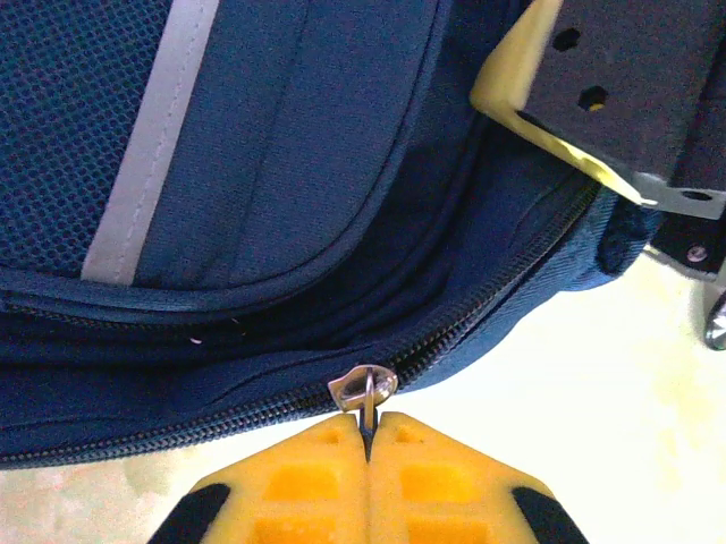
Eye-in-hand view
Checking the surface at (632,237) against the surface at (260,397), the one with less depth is the surface at (260,397).
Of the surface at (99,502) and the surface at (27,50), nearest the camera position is the surface at (27,50).
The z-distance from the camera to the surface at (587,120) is 0.100 meters.
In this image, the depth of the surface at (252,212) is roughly 0.113 meters.
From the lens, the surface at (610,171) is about 0.100 meters away.
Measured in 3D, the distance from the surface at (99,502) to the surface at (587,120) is 0.197 meters.
